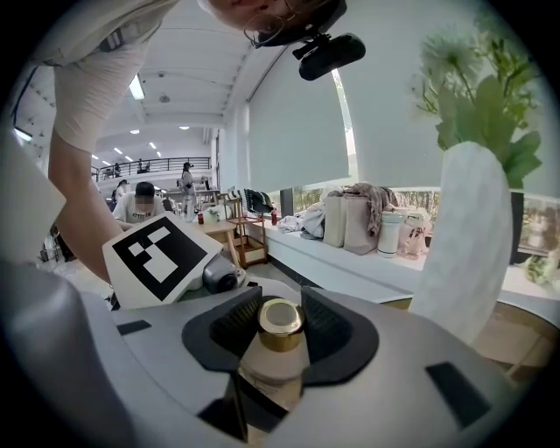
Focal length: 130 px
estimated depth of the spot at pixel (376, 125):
0.526m.
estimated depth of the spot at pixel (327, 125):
0.796m.
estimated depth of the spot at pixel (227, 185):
2.979m.
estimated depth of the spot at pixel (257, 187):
2.008m.
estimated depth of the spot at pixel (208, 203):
3.340m.
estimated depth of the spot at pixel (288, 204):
1.521m.
